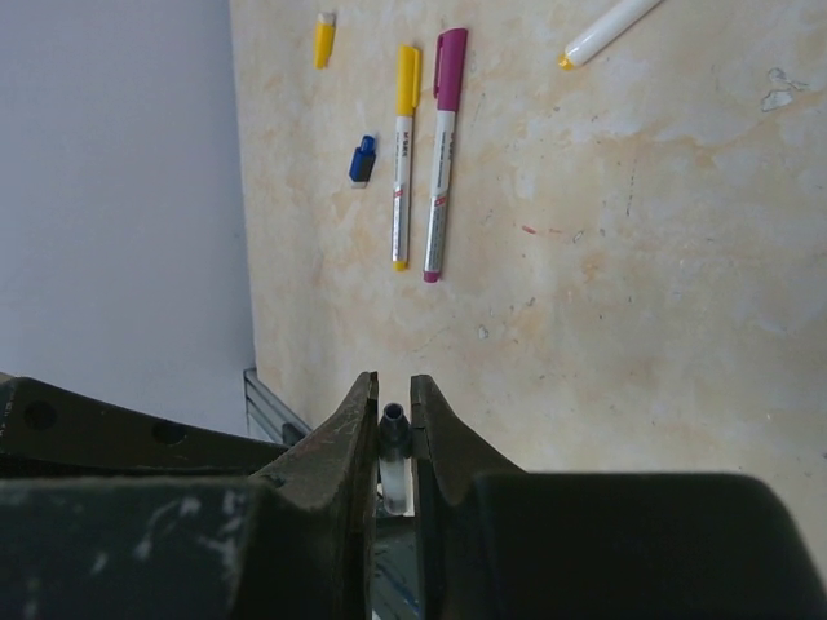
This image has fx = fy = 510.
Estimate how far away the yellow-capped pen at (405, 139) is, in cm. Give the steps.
Real size ~ 13.8 cm
Edges: (399, 270), (410, 47)
Size in the image = sqrt((410 - 399)**2 + (270 - 47)**2) = 223 px
Depth = focal length * real size / size in the image = 510 * 13.8 / 223 = 31.6 cm
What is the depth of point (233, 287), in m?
0.766
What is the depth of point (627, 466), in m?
0.214
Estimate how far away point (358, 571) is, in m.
0.079
